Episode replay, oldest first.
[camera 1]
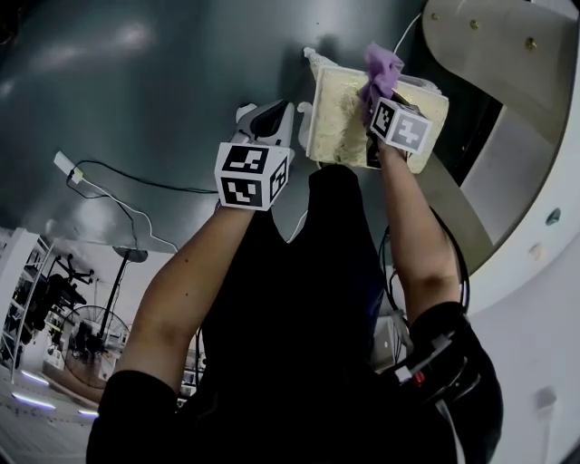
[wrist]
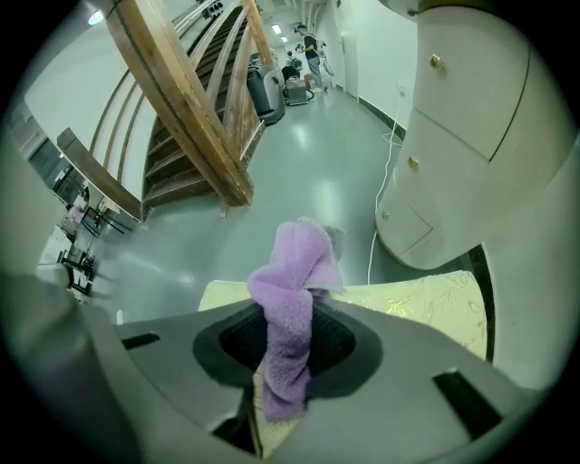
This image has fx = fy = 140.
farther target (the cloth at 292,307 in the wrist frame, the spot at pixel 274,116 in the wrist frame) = The spot at pixel 274,116 in the wrist frame.
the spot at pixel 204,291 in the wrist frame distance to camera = 0.589m.
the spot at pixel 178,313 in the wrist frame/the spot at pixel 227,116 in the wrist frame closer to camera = The spot at pixel 178,313 in the wrist frame.
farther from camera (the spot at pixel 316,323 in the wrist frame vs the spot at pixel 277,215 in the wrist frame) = The spot at pixel 277,215 in the wrist frame.
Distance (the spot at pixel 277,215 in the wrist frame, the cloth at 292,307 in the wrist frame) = 0.654m.
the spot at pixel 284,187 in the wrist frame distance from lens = 0.808m.
